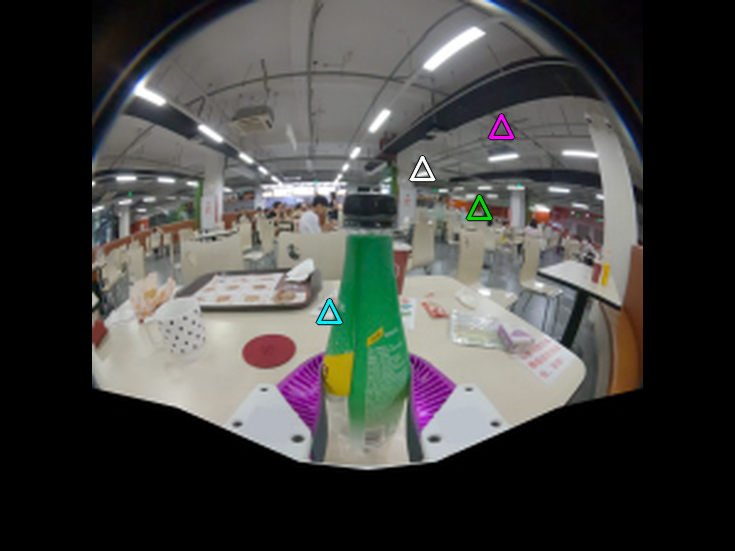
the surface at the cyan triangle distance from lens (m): 0.44
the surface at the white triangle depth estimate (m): 6.31
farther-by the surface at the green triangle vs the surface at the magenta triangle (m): 3.66
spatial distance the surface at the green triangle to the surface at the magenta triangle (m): 3.90
